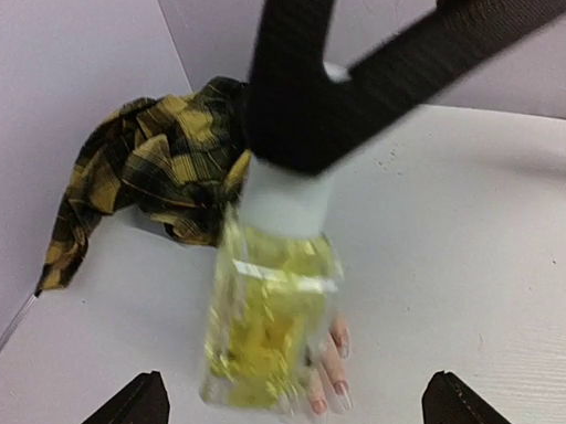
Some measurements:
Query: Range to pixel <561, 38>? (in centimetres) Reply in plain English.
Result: The camera is 39.7cm from pixel <561, 38>.
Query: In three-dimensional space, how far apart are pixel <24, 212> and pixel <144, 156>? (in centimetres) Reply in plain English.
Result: About 23.3cm.
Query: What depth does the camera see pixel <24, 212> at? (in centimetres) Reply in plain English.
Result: About 48.2cm.
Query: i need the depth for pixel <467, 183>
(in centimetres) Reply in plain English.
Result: Approximately 42.0cm.
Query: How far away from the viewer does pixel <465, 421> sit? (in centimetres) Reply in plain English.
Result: 7.0cm.
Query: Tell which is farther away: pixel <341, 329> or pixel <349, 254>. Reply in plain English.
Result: Pixel <349, 254> lies farther out.
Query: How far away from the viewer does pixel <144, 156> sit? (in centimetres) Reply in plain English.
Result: The depth is 44.8cm.
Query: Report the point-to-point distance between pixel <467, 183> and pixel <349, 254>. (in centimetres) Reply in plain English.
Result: It comes to 17.3cm.
